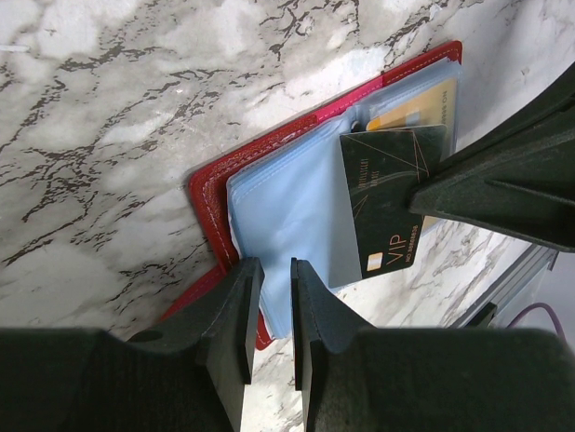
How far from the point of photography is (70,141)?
98 millimetres

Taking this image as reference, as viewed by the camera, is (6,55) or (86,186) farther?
(86,186)

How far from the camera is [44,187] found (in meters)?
0.10

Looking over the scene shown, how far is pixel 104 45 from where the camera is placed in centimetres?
9.4

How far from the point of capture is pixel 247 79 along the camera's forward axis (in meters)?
0.12

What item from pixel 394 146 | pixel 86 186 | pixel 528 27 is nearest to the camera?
pixel 86 186

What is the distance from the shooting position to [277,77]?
13.1 cm

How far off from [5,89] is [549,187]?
20.1 centimetres

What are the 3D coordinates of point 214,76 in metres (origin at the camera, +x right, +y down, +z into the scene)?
(-0.023, -0.044, 0.116)

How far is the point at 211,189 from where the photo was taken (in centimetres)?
12.8

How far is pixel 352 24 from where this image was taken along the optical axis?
0.14m

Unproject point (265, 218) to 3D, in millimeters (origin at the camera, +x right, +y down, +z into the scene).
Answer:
(-8, 1, 142)

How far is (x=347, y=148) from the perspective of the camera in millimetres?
156

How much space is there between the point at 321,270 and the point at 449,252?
17.4cm

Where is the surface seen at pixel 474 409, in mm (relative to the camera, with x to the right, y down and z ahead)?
(15, 16, 29)

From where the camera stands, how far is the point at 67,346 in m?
0.03

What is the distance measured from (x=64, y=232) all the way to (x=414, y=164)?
0.15m

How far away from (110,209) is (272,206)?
0.06m

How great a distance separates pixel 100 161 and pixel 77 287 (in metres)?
0.04

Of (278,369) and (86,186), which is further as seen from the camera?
(278,369)

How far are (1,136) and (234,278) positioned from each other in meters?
0.07

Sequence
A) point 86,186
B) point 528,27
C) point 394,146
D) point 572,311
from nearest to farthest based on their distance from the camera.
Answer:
1. point 86,186
2. point 394,146
3. point 528,27
4. point 572,311

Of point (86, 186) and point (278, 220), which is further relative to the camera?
point (278, 220)
